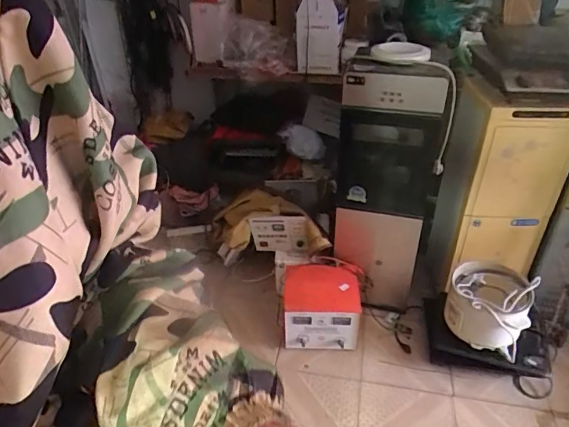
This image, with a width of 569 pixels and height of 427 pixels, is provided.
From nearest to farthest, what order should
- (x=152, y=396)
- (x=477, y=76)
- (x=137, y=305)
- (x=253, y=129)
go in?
1. (x=152, y=396)
2. (x=137, y=305)
3. (x=477, y=76)
4. (x=253, y=129)

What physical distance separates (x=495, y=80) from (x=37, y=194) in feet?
3.521

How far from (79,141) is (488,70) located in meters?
1.013

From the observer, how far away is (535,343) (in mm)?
1311

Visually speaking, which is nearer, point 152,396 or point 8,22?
point 8,22

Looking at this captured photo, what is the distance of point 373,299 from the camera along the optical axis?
1.553 meters

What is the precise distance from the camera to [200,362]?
0.270m

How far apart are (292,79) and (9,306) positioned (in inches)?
51.71

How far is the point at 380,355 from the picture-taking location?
1445 millimetres

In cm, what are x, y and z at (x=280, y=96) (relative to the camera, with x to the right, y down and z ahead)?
(-1.3, -40.3, 151.5)

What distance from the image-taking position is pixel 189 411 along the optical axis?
255 millimetres

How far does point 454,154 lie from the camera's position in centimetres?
139.8

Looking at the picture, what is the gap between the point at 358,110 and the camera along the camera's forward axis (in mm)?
1122

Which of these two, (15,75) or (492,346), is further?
(492,346)

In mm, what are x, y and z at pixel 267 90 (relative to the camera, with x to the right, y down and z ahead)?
(-58, -421, 1512)

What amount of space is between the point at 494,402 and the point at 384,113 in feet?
3.021

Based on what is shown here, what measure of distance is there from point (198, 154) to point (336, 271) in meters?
0.722

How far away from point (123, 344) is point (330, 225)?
136.2cm

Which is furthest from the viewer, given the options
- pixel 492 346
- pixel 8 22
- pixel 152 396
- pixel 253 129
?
pixel 253 129

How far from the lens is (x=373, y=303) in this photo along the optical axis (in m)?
1.568

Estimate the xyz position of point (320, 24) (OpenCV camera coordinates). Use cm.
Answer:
(9.2, -48.3, 112.3)

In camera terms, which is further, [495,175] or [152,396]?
[495,175]

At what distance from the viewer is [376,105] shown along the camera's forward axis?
1081 mm
